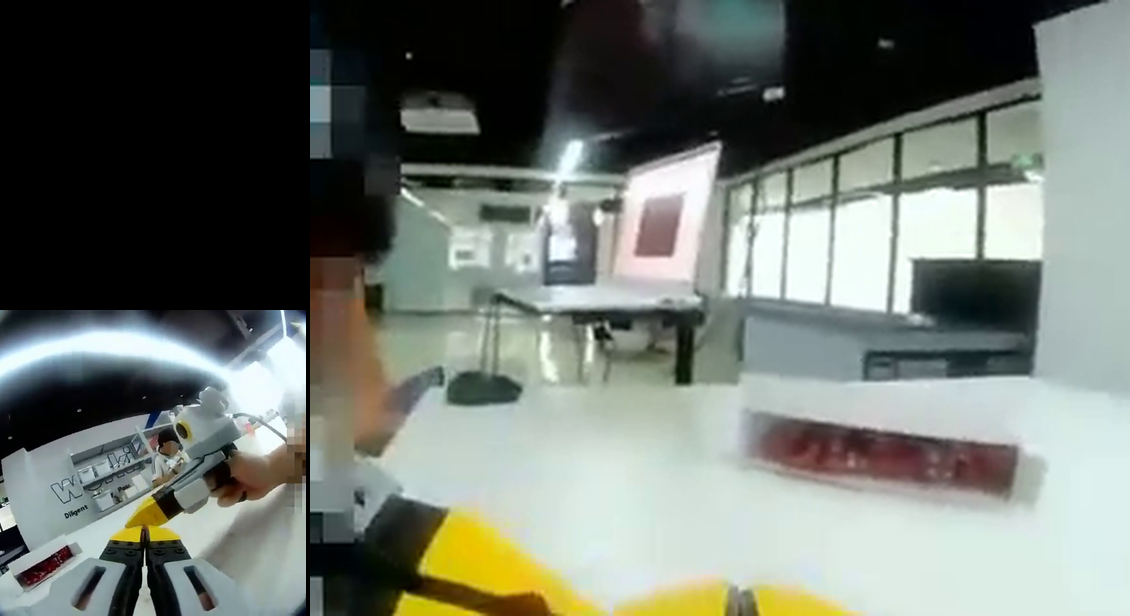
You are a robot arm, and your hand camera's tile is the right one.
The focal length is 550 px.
What's the z-distance of the surface at (1079, 60) from the camera? Roughly is fine. Don't use digits.
=> Two hundred nineteen centimetres
Is the surface at (580, 552) less than 21 centimetres from the camera?
=> No
The red-printed box located at (887, 453) closer than 20 centimetres to the lens?
=> No
Checking: how far is the red-printed box located at (887, 453) from the surface at (1079, 60)? Roughly is fine. Don't use digits.
=> Two hundred eighty-two centimetres
What's the camera's distance to the surface at (508, 209)? Roughly is fine. Don't use digits.
=> Four hundred fifty-one centimetres
With the surface at (1084, 417) as zero, what's the depth of the surface at (448, 110)? Roughly is fine. Don't use digits.
=> Three hundred thirty-four centimetres
